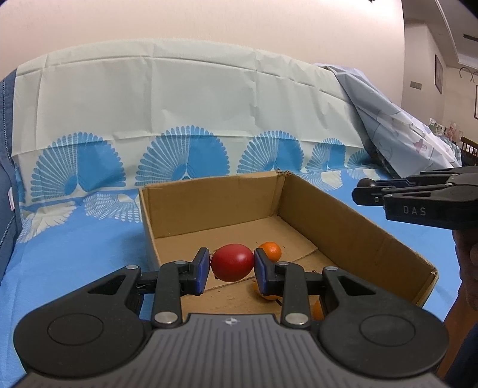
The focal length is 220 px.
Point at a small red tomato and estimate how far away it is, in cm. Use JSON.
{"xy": [233, 261], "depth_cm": 14.3}
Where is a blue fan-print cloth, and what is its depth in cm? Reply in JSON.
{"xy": [72, 240], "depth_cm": 36.2}
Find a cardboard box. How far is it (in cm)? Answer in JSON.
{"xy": [317, 232], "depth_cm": 38.1}
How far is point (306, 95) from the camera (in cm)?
73.4
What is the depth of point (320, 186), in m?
0.704
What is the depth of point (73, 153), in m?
0.438
